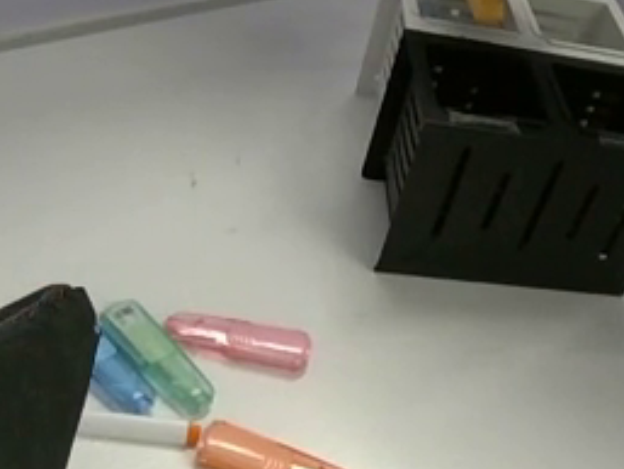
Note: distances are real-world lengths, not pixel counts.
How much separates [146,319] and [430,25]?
0.28 metres

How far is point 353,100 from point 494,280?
0.22 metres

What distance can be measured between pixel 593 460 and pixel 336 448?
15.9cm

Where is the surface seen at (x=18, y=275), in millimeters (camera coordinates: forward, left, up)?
(581, 172, -24)

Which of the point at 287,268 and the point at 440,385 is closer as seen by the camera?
the point at 440,385

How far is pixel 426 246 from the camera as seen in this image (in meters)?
0.63

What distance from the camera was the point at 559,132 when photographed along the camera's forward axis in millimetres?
579

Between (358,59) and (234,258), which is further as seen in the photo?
(358,59)

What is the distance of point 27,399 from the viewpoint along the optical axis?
0.13 metres

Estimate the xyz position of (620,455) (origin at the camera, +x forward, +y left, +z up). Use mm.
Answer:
(569, -188, -135)

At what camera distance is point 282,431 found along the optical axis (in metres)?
0.54

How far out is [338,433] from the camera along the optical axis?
21.34 inches

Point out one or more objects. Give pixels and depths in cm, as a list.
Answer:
- white two-cell tray (596, 49): 66.8 cm

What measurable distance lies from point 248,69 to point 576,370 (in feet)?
1.20

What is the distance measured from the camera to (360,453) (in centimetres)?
53.5

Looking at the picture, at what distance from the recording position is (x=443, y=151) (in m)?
0.58

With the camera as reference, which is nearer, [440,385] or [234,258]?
[440,385]

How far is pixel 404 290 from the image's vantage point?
63.8cm
